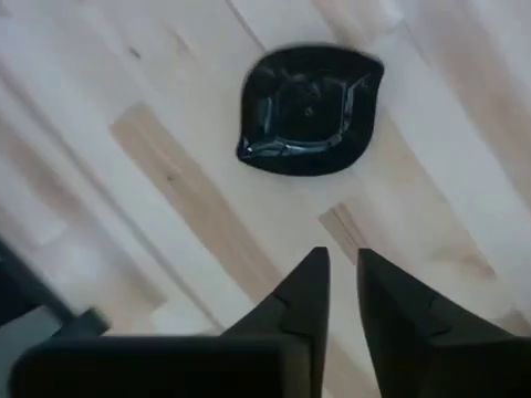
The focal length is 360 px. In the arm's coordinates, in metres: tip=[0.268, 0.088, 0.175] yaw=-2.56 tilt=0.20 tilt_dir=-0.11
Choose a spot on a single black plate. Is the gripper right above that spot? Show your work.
Single black plate: at (309, 108)
Spot straight below the gripper: (358, 173)
Error right in the picture ≈ -0.034 m
Error up in the picture ≈ 0.048 m
Picture right, in the arm's axes = (cos(yaw), sin(yaw)) = (cos(-2.56), sin(-2.56)) = (-0.836, -0.549)
Picture up, in the arm's axes = (-sin(yaw), cos(yaw)) = (0.549, -0.836)
Move = error right × picture right + error up × picture up = -0.034 × (-0.836, -0.549) + 0.048 × (0.549, -0.836) = (0.055, -0.021) m
Target = tip + move = (0.268, 0.088) + (0.055, -0.021) = (0.323, 0.067) m
Distance to move = √(0.055² + (-0.021)²) = 0.059 m
Lined up (within 0.02 m)? 0.059 ≥ 0.02, so no
